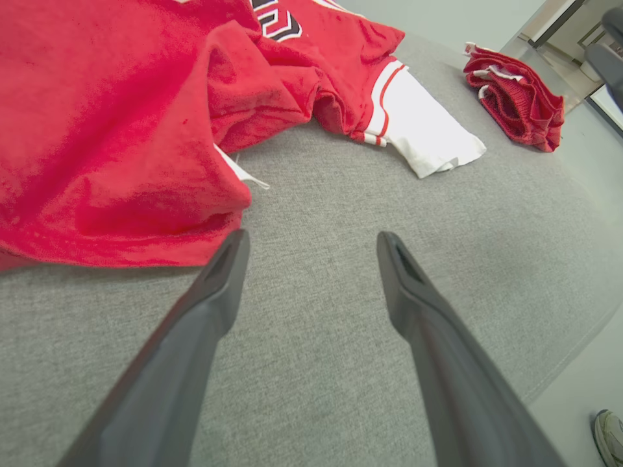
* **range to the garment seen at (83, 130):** 11.9 cm.
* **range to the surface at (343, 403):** 14.8 cm.
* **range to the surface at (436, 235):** 22.7 cm.
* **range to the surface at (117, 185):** 11.8 cm.
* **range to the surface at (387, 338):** 17.2 cm.
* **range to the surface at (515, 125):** 39.1 cm.
